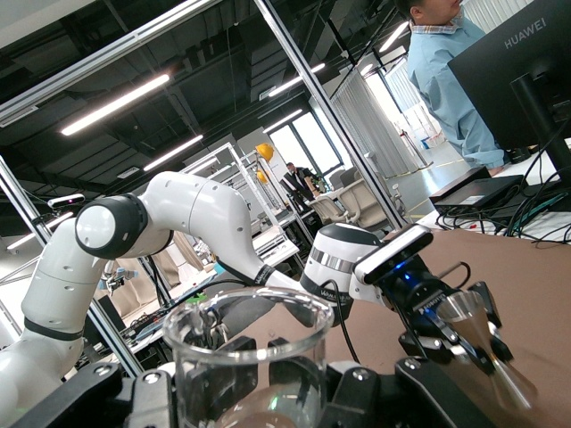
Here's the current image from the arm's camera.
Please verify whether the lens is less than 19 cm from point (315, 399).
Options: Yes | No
Yes
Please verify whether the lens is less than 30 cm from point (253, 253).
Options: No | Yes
No
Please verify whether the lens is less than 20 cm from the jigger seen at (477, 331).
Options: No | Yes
No
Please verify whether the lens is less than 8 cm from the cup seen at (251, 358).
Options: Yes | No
No
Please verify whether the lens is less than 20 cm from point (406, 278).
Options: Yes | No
No
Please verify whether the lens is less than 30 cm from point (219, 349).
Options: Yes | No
Yes
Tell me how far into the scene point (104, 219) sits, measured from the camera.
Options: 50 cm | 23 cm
50 cm
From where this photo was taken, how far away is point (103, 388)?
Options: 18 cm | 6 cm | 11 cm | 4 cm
11 cm
